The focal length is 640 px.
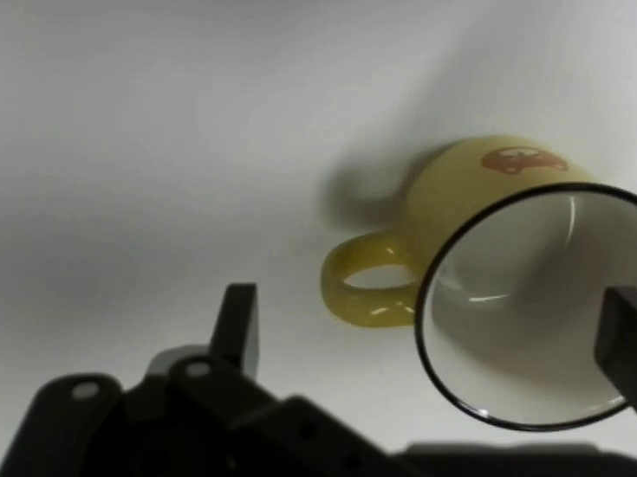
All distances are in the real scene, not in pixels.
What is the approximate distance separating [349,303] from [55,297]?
0.157 metres

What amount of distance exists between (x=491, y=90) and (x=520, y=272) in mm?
85

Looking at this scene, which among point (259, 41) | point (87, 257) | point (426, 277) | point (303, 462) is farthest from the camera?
point (87, 257)

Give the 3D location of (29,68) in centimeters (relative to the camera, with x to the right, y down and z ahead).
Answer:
(-12.1, -7.1, 26.5)

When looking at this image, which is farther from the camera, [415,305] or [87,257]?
[87,257]

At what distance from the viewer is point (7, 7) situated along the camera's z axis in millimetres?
255

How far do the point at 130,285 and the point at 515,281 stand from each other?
0.183m

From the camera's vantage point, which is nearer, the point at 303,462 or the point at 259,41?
the point at 303,462

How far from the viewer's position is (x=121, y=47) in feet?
0.857

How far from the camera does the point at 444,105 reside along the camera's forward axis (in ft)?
0.893

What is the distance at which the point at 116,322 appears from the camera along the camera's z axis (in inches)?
12.40

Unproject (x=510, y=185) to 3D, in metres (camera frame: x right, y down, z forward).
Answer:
(0.063, -0.017, 0.210)

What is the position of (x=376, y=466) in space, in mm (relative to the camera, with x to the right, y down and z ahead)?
(8, 30, 85)

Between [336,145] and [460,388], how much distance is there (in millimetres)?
114

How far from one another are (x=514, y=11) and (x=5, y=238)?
0.809ft

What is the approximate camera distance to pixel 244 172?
0.284 m

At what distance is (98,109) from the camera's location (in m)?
0.272

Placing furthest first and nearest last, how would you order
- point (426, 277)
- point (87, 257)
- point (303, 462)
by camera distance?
point (87, 257), point (426, 277), point (303, 462)

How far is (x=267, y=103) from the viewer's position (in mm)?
271

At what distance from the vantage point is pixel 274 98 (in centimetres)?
27.0

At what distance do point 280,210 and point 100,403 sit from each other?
19.2cm

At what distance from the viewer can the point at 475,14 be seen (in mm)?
258
